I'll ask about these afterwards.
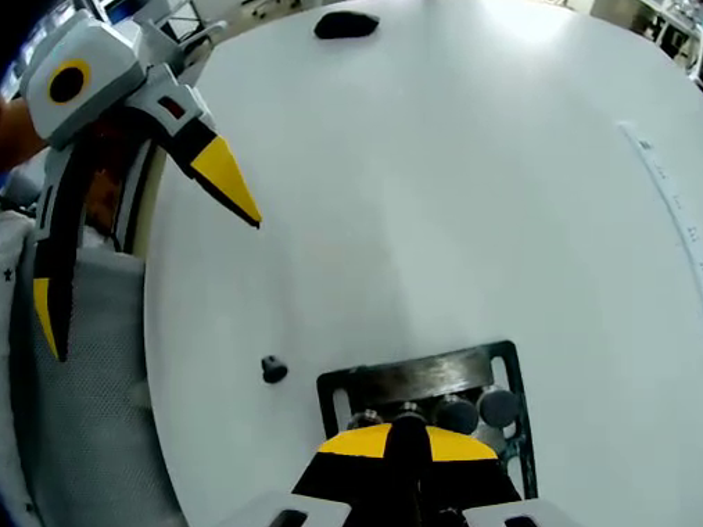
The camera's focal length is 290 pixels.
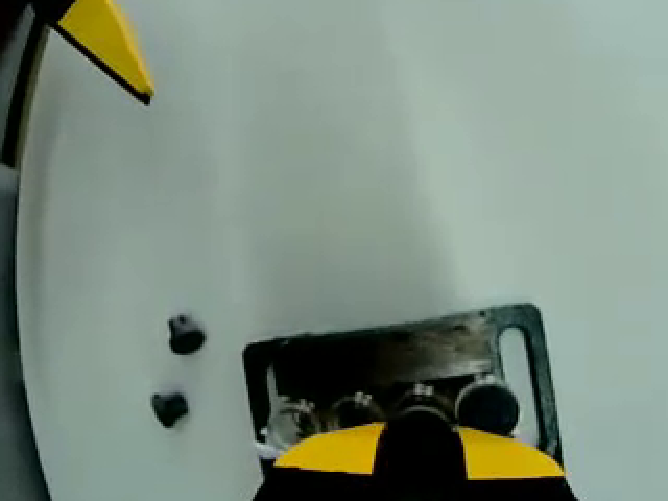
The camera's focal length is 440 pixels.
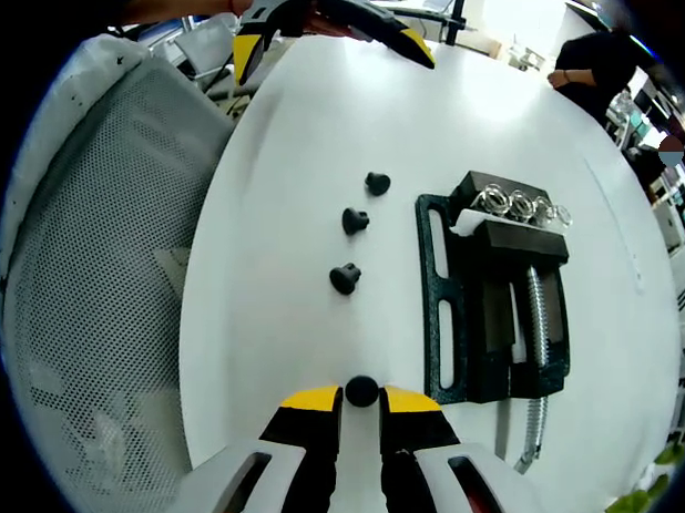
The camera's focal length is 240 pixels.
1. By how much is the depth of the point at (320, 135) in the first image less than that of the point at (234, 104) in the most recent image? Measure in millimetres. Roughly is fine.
987 millimetres
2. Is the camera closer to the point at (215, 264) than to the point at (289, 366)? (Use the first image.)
no
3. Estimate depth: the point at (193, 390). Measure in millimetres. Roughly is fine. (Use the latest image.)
roughly 123 millimetres
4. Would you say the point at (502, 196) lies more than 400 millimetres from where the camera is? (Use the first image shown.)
no
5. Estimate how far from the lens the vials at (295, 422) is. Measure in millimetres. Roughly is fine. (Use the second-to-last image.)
roughly 150 millimetres
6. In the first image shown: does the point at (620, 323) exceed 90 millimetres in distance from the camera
yes
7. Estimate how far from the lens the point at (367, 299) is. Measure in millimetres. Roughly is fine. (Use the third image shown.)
roughly 147 millimetres
